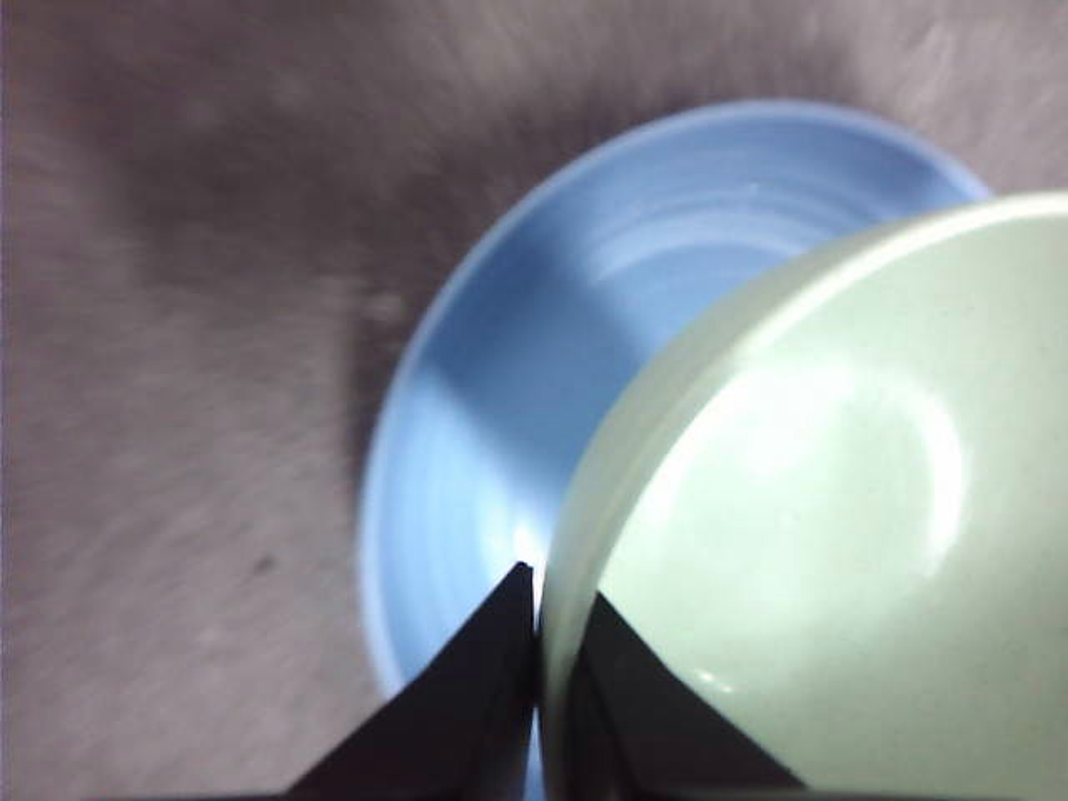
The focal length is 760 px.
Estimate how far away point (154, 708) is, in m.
0.186
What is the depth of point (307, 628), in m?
0.193
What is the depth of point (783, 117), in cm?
17.8
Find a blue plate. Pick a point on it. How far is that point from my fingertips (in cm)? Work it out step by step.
Where the fingertips would meet: pixel (552, 583), depth ≈ 12.3 cm
Blue plate: pixel (591, 274), depth ≈ 19.2 cm
Forward = object depth - fingertip depth = 19.2 - 12.3 = 6.9 cm
Right of the fingertips ≈ 1.0 cm
Down from the fingertips ≈ -6.2 cm
Total distance = sqrt(forward^2 + right^2 + down^2) = sqrt(6.9^2 + 1.0^2 + (-6.2)^2) = 9.3 cm
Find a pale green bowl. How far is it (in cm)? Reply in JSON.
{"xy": [818, 504], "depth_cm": 16.3}
